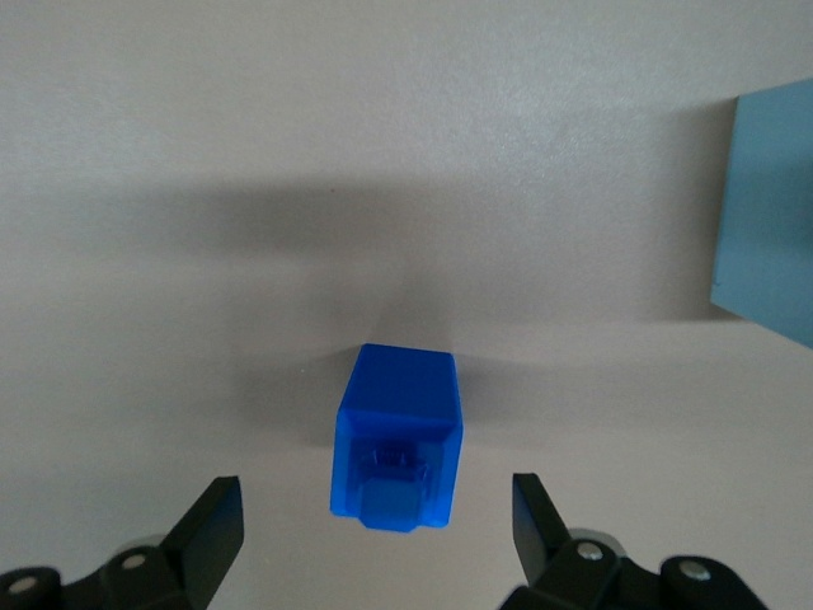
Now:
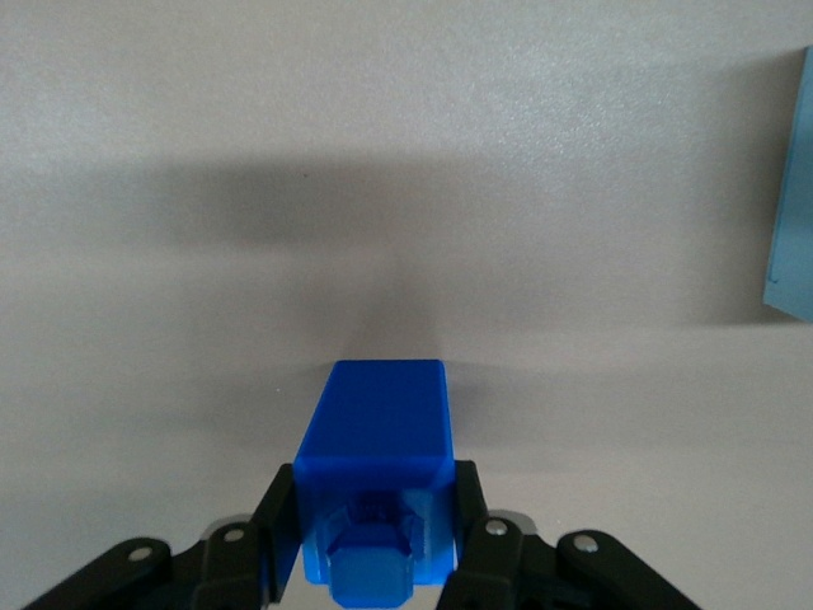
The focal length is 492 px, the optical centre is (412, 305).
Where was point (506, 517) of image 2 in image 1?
on the gripper
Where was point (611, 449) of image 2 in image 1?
[585, 426]
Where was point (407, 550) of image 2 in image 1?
[419, 490]
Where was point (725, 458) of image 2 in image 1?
[682, 435]
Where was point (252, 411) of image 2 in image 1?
[279, 389]
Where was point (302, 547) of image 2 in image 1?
[334, 484]
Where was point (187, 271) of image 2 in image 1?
[230, 268]
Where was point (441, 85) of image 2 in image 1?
[445, 120]
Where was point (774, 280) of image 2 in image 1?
[717, 283]
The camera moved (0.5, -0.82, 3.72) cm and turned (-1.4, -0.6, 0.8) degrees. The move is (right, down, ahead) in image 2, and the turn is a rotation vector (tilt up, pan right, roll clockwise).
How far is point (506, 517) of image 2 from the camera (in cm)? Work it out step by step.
In image 1: it moves with the camera, so can't triangulate
Depth ≈ 10.7 cm
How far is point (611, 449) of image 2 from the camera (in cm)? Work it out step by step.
In image 1: (585, 426)
Lens distortion: small
Without the rotation = (585, 426) rotated by (1.4, 0.6, -0.8) degrees = (591, 411)
Disparity in y = 411 - 449 = -38 px
Pixels from centre = 411 - 305 = 106 px
Depth = (focal length * move down - pixels from centre * move ahead) / disparity = (492 * (-0.82) - 106 * 3.72) / (-38) = (-403.44 - 394.32) / (-38) = -797.76 / (-38) = 21.0 cm
